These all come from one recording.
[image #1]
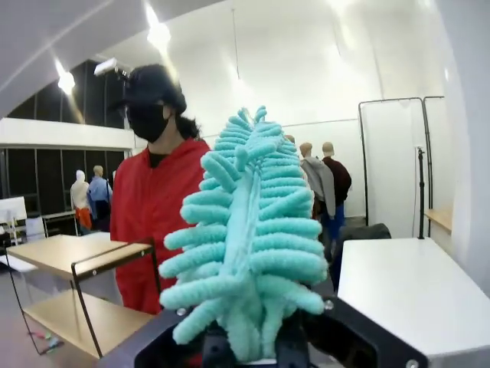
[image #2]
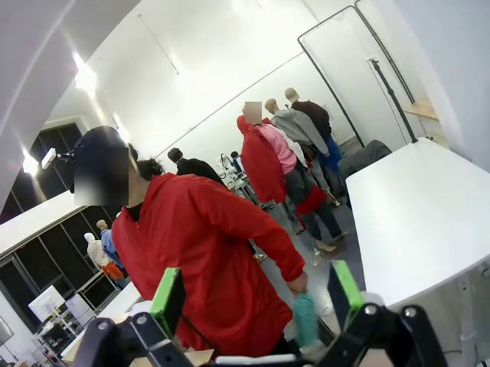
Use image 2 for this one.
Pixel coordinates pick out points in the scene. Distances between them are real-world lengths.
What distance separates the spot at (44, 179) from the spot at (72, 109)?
2.02 m
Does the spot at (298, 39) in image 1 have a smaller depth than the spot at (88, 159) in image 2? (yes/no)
no
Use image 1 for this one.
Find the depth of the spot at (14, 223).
3.66 m
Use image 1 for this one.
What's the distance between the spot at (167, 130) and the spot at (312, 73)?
5.09 m
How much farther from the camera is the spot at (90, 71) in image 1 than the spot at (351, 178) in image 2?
4.51 m
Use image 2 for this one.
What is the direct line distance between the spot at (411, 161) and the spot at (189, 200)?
1.16 m
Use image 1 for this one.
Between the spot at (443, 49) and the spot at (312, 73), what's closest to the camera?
the spot at (443, 49)
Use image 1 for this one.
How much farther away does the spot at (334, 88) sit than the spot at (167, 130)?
4.26 m
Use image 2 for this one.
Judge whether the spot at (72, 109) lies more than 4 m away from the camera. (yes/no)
yes
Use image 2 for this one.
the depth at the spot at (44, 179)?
5.66 m
